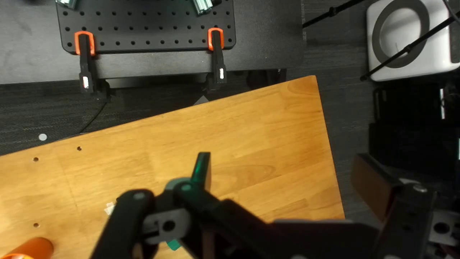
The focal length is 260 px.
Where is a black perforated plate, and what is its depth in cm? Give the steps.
Location: (133, 25)
Endpoints: (60, 27), (234, 23)
Span in the image = sqrt((234 - 60)^2 + (27 - 23)^2) = 174 px
True span: about 30.3 cm
Depth = focal length * true span / span in the image = 260 * 30.3 / 174 = 45.3 cm
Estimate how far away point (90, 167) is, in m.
0.55
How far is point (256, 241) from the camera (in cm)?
7.7
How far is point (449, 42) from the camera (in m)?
1.06
